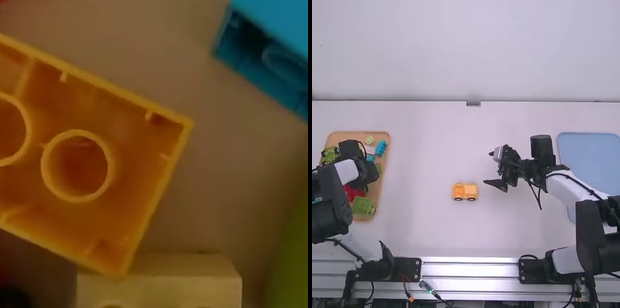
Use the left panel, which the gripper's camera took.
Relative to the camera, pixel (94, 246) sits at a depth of 3.0 inches.
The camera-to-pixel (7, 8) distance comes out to 4.0 inches.
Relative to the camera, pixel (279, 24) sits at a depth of 2.7 inches.
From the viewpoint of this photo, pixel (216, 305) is 3.0 inches away.
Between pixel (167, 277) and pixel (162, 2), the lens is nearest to pixel (167, 277).
